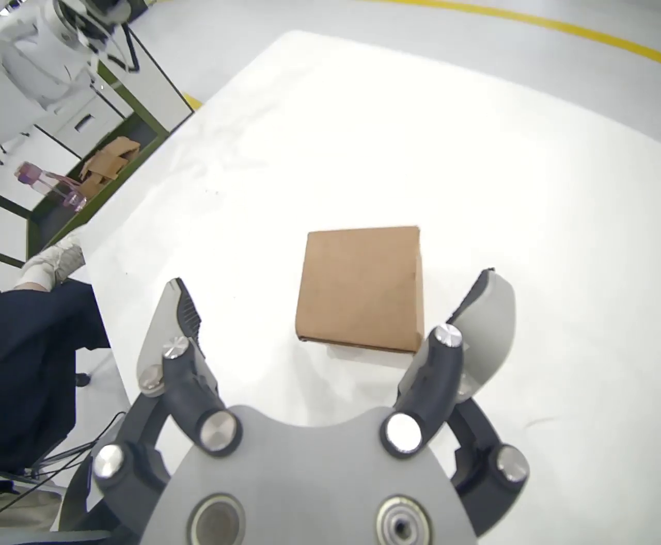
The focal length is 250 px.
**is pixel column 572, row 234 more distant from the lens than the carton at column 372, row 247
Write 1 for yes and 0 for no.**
1

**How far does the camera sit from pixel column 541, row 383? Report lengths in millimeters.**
174 mm

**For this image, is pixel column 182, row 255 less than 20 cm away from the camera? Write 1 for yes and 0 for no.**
0

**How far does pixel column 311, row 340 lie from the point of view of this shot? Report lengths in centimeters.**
16.8 cm

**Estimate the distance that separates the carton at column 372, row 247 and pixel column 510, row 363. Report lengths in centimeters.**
14.8 cm

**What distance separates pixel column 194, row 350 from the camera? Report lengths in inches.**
3.2 in

